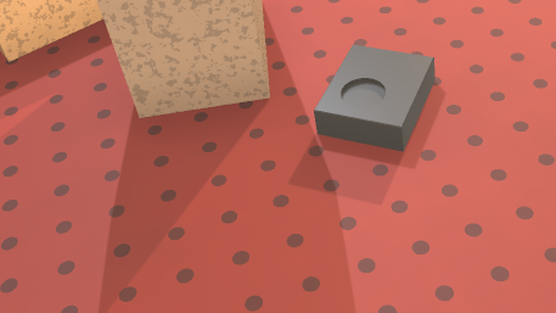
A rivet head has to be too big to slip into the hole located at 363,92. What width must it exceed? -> Around 2.6 cm
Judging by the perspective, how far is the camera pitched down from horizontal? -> Around 44°
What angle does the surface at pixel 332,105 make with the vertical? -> Around 90°
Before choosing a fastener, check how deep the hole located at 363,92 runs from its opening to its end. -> Around 0.3 cm
